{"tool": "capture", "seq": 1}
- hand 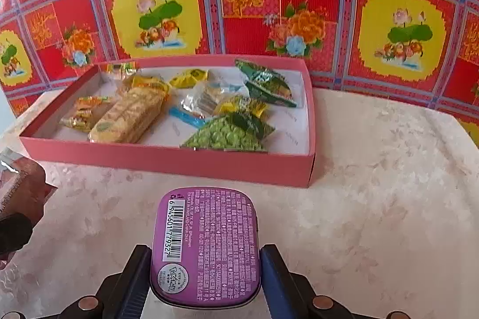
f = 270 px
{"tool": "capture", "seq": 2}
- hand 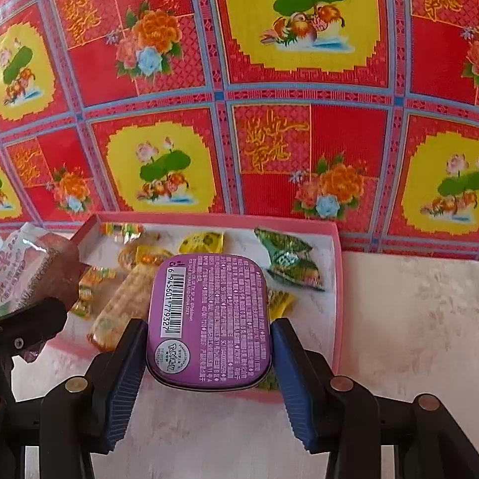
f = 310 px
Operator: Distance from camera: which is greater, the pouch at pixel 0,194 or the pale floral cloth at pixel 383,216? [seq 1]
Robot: pale floral cloth
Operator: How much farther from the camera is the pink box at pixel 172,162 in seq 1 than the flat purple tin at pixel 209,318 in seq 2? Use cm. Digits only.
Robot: 8.7
